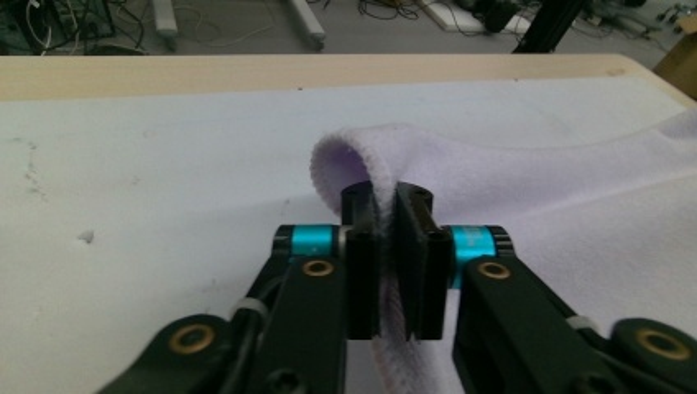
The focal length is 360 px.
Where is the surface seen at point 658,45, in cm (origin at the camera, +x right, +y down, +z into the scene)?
(224.6, -110.5, 257.5)

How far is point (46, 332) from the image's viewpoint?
0.394ft

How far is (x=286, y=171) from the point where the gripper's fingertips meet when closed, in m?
0.090

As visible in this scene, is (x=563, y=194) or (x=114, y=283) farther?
(x=563, y=194)

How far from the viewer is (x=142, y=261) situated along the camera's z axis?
0.468ft

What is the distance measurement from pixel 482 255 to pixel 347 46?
167.9 centimetres

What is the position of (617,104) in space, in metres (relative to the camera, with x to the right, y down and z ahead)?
(0.255, -0.088, 0.336)

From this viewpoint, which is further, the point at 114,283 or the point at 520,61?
the point at 520,61

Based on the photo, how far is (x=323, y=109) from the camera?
0.759 ft

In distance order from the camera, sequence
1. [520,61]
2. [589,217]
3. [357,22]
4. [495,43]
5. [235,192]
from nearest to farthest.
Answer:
[235,192] < [589,217] < [520,61] < [357,22] < [495,43]

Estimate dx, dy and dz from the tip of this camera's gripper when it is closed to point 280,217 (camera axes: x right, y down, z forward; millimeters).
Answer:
(-42, 2, 57)

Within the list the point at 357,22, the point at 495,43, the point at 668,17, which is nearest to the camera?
the point at 357,22

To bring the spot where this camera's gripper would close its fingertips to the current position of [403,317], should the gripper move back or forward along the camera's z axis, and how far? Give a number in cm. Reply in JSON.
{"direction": "back", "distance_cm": 2.4}

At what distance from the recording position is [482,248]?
0.267ft

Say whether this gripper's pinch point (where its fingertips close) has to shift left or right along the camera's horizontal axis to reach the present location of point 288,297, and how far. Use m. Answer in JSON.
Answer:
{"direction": "left", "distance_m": 0.020}

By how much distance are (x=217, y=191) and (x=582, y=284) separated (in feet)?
0.631

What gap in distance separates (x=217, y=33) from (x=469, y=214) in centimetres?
155.0

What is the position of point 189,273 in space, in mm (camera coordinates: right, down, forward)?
(-64, 31, 144)

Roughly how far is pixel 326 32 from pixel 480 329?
5.830 feet

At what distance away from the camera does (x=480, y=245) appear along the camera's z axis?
0.268 feet

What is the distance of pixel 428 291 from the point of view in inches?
3.12

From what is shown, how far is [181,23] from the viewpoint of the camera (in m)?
1.435

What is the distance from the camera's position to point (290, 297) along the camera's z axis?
6.2 centimetres

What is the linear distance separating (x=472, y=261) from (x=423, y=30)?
2.082 m

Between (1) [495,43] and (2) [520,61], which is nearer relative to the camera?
(2) [520,61]

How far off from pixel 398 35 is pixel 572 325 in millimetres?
1938

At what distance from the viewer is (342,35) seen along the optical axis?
1.667 m
